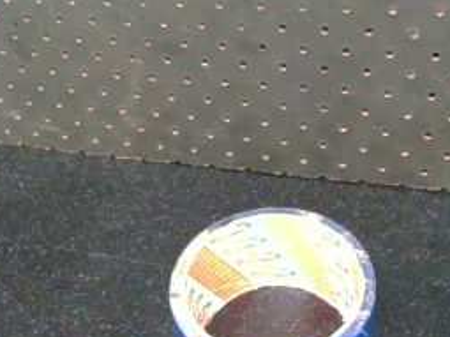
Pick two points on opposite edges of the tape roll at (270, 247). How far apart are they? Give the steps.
Physical span: about 8.0 cm
Opposite edges: (175, 320), (373, 320)
Apparent span = 373 - 175 = 198 px
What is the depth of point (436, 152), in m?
0.362
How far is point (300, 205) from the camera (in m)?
0.371
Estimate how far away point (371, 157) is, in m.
0.376
